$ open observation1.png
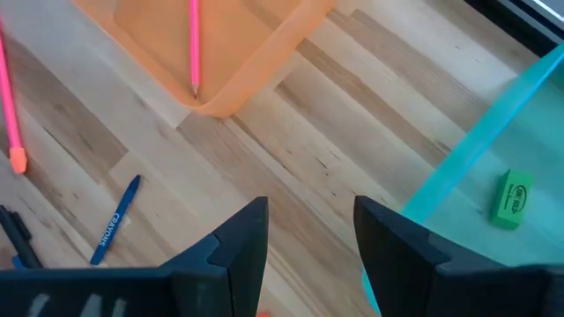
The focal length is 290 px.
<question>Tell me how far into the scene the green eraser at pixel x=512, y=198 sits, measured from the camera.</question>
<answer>239 mm</answer>
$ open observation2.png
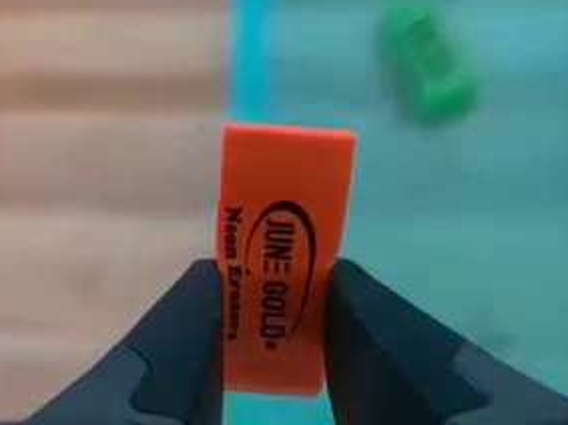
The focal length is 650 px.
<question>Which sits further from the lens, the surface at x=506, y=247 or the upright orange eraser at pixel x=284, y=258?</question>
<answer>The surface at x=506, y=247</answer>
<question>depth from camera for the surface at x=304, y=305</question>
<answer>101 mm</answer>
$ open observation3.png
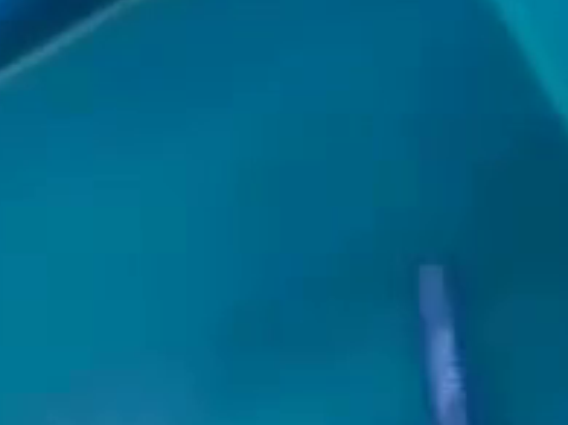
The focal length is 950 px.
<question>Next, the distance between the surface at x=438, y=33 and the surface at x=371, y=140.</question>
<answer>23 mm</answer>
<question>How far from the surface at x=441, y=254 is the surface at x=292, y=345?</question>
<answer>32 mm</answer>
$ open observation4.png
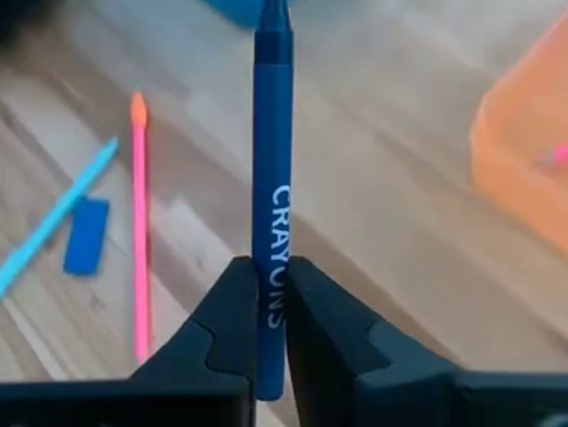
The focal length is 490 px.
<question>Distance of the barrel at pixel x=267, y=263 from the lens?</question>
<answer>100 mm</answer>
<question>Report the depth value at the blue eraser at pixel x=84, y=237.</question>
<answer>305 mm</answer>
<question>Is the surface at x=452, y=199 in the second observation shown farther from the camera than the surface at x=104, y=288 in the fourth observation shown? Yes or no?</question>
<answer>No</answer>
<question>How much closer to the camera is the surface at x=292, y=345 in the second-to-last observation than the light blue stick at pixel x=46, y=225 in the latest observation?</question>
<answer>135 mm</answer>
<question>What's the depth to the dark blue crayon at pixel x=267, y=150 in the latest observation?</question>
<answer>94 mm</answer>
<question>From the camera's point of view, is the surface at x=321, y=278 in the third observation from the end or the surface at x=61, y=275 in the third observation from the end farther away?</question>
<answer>The surface at x=61, y=275 in the third observation from the end</answer>
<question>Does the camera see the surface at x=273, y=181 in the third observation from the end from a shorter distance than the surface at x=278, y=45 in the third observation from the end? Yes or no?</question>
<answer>Yes</answer>
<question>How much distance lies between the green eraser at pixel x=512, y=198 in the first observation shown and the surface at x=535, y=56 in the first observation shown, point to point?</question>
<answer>134 mm</answer>
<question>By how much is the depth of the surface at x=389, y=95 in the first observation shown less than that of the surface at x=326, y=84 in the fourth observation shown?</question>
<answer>51 mm</answer>
